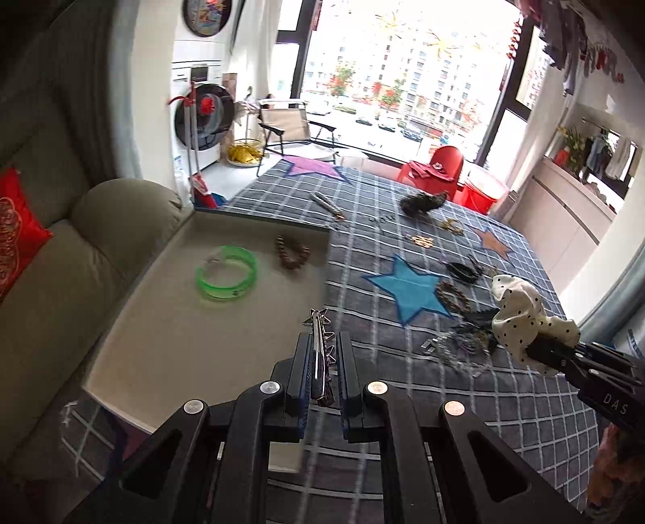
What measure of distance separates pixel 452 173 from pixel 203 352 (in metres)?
1.931

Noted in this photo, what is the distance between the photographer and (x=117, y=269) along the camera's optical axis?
380 millimetres

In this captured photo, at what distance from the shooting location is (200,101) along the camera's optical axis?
1.159 m

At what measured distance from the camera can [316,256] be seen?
0.335 metres

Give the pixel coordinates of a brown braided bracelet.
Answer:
(454, 298)

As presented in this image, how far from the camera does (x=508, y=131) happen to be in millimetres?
1462

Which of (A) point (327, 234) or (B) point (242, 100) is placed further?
(B) point (242, 100)

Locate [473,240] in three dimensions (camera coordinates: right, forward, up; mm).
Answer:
(330, 482, 78)

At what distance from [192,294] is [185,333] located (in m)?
0.053

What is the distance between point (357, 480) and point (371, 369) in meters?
0.157

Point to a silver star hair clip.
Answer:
[319, 346]

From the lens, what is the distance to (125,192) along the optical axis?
0.462 metres

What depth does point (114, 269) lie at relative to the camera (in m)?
0.375

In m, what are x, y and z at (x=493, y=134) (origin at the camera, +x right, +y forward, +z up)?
(1.469, 1.541, 1.235)

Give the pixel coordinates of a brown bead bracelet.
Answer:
[292,251]

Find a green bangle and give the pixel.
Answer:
(226,277)

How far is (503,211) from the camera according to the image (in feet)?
5.593

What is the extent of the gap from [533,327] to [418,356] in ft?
0.493

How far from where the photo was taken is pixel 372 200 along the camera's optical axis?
1.655ft

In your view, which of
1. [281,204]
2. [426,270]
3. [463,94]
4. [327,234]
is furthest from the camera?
[463,94]

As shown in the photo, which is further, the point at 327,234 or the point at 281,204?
the point at 281,204

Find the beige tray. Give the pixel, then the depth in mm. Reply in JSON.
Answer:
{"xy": [161, 335], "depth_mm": 215}
